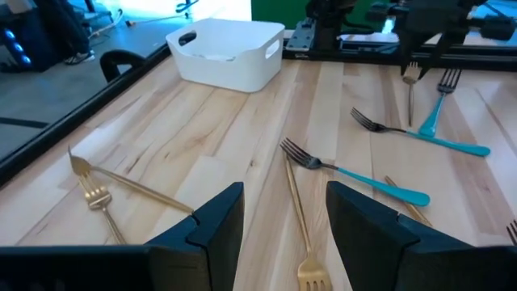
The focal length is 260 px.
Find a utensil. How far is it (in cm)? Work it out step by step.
Pixel: (417, 198)
Opposite edges: (281, 146), (425, 205)
Apparent size = √((425 - 281)² + (205 - 146)²) = 156 px
True size ≈ 17.8 cm
Distance from the camera = focal length · true size / apparent size = 260 · 17.8 / 156 = 29.7 cm
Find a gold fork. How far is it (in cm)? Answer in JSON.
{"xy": [409, 78], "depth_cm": 42.0}
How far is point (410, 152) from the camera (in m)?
0.337
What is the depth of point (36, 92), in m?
2.358
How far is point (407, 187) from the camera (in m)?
0.295
